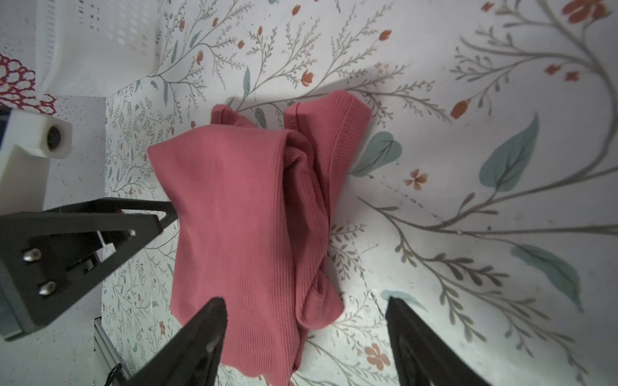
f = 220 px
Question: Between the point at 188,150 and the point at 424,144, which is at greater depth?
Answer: the point at 188,150

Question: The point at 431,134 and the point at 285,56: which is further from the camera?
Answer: the point at 285,56

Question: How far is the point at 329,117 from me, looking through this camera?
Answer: 126 mm

